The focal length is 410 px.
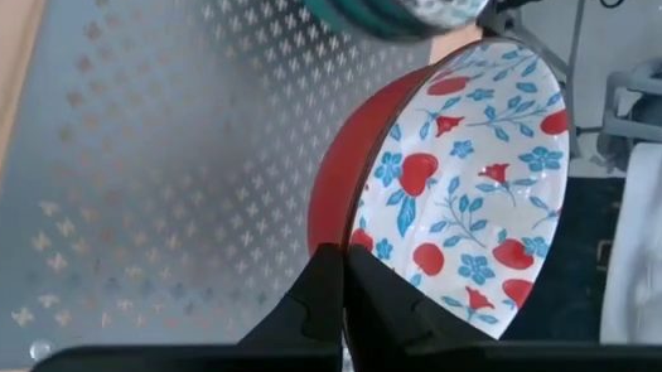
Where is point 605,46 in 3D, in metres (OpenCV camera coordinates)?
(1.712, -0.872, 2.649)

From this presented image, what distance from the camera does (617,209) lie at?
715 mm

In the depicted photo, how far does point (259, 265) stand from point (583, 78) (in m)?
2.712

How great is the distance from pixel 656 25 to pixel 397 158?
3.780 metres

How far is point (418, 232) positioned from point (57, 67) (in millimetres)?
173

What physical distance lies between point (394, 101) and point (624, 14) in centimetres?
343.9

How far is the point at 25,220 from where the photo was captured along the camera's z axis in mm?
164

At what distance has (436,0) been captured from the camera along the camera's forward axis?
0.632 ft

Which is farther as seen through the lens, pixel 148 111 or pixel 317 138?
pixel 317 138

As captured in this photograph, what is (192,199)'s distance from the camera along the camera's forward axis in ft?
0.680

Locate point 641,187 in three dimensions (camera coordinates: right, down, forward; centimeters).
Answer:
(51.6, 0.3, 70.5)

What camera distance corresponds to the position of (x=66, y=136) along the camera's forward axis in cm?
17.4

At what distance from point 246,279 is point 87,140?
0.350ft

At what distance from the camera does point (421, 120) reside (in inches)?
6.48

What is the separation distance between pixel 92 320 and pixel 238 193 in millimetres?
94

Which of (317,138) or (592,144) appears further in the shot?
(592,144)

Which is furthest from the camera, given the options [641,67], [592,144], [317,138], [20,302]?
[592,144]

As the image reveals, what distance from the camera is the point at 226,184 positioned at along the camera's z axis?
219mm

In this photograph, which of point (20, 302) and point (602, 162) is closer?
point (20, 302)

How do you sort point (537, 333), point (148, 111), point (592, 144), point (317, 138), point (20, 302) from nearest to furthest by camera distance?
point (20, 302)
point (148, 111)
point (317, 138)
point (537, 333)
point (592, 144)

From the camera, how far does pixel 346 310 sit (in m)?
0.087

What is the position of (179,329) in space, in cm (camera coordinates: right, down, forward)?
(-7.8, 7.4, 20.3)

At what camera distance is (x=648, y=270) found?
26.14 inches
